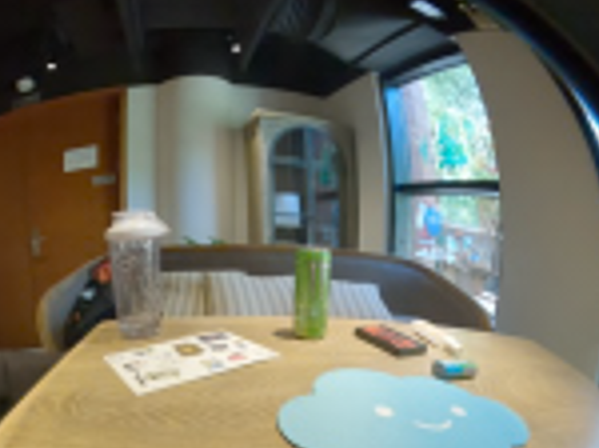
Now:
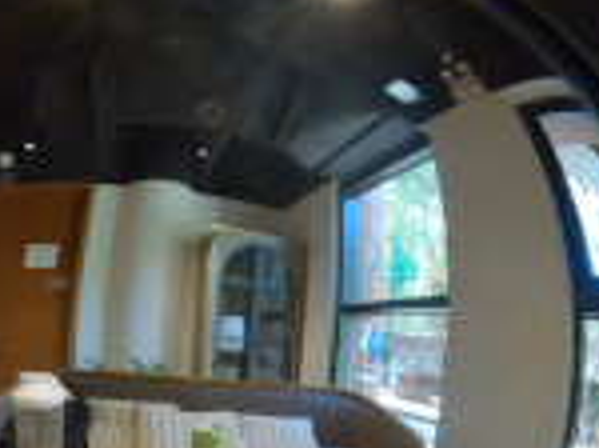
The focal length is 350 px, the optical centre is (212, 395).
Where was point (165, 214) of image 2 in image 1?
[205, 104]
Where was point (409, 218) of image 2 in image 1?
[452, 109]
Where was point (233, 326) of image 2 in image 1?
[288, 202]
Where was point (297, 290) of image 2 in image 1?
[348, 169]
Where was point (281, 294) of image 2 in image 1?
[332, 174]
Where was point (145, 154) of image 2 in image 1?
[175, 54]
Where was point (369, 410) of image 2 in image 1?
[431, 279]
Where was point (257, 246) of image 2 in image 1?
[304, 128]
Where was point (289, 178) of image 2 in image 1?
[328, 68]
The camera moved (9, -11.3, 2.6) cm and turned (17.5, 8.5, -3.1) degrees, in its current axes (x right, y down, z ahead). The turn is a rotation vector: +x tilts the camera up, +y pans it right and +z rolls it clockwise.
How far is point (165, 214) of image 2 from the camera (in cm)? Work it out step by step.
In image 1: (205, 104)
Lens distortion: too large to triangulate
Estimated depth ≈ 277.7 cm
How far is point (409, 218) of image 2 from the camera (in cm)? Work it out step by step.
In image 1: (452, 109)
Lens distortion: too large to triangulate
Estimated depth ≈ 183.4 cm
